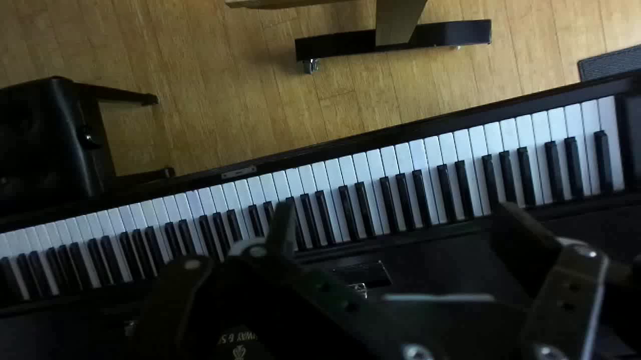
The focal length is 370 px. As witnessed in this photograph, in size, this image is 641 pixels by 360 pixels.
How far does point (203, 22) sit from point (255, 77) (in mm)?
280

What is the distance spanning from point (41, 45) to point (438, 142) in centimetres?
165.6

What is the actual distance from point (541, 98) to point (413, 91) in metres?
0.744

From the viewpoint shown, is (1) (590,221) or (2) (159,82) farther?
(2) (159,82)

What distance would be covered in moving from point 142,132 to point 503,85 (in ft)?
4.421

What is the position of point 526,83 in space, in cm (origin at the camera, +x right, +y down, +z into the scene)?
(68.0, -32.7, 122.6)

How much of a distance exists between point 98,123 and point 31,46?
1.889ft

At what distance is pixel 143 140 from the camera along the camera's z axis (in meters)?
1.463

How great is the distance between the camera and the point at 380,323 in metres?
0.078

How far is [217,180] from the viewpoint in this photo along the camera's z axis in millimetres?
647

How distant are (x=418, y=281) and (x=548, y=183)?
0.833ft

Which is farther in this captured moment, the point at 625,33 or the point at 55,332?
the point at 625,33

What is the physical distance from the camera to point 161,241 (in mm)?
680

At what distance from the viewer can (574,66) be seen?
1198 mm

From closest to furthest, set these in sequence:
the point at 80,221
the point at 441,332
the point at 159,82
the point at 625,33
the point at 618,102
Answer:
the point at 441,332 → the point at 618,102 → the point at 80,221 → the point at 625,33 → the point at 159,82

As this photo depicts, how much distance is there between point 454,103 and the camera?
4.155 ft

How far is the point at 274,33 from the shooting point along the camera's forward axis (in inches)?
52.21

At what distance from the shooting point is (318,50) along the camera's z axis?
49.73 inches

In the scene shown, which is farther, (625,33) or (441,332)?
(625,33)

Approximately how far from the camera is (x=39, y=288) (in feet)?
2.420

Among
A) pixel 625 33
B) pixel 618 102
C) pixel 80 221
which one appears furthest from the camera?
pixel 625 33

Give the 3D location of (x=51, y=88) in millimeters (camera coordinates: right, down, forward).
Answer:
(-826, -283, 1124)

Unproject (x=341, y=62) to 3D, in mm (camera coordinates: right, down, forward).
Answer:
(69, -420, 1302)
